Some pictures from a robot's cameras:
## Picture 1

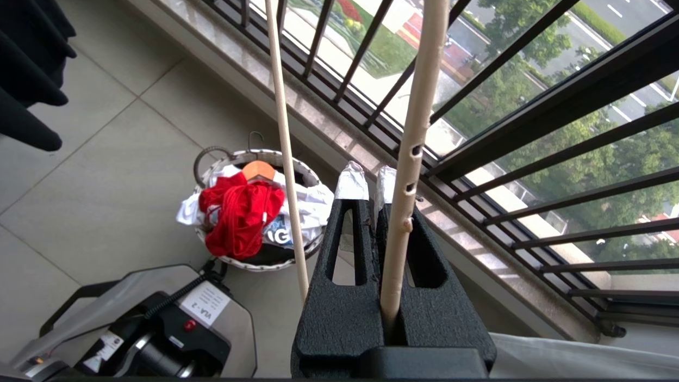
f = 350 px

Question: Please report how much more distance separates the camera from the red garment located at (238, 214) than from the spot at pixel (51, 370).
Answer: 439 millimetres

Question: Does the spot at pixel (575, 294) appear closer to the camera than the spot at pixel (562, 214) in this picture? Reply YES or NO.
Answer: NO

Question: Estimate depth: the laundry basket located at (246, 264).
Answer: 946 millimetres

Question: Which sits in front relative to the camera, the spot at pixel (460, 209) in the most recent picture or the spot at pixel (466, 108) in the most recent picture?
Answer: the spot at pixel (466, 108) in the most recent picture

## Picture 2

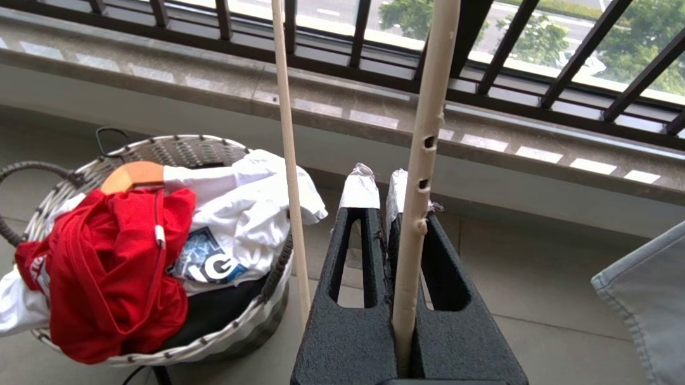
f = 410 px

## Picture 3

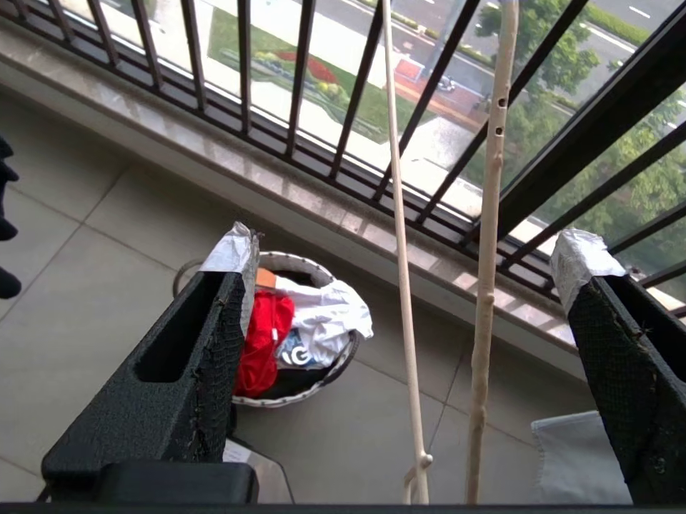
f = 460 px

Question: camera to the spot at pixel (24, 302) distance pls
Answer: 1296 millimetres

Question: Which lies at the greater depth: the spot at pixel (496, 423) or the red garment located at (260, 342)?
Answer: the spot at pixel (496, 423)

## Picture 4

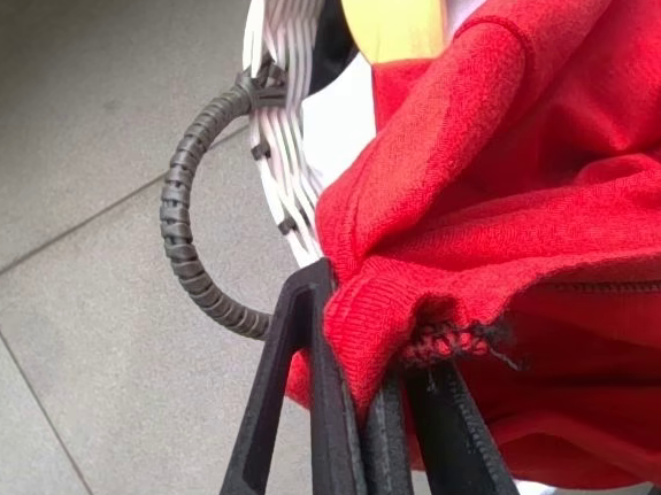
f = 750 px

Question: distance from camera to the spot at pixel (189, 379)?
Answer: 769 millimetres

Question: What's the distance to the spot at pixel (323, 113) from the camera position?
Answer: 365 millimetres

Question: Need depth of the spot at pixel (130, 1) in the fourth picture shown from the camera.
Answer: 693 millimetres

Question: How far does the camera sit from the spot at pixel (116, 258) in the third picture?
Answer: 1368 millimetres

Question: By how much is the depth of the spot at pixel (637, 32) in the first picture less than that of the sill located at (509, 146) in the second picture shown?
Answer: 261 millimetres

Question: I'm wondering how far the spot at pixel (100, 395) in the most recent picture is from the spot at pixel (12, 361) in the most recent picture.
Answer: 112 millimetres

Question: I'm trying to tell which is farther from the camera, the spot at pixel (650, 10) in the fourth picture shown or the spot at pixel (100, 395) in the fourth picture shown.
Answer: the spot at pixel (100, 395) in the fourth picture shown

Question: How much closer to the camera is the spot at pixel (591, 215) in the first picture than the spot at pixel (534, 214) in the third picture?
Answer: 147 millimetres

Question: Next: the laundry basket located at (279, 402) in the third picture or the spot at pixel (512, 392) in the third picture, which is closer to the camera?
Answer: the laundry basket located at (279, 402) in the third picture

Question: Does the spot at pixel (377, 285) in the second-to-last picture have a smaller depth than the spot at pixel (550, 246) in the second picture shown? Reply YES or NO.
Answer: NO

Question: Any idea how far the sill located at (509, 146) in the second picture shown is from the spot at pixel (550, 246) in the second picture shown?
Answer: 342 millimetres

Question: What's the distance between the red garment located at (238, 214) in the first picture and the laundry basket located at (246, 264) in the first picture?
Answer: 151 millimetres

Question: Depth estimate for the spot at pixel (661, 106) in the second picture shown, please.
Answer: 798 millimetres

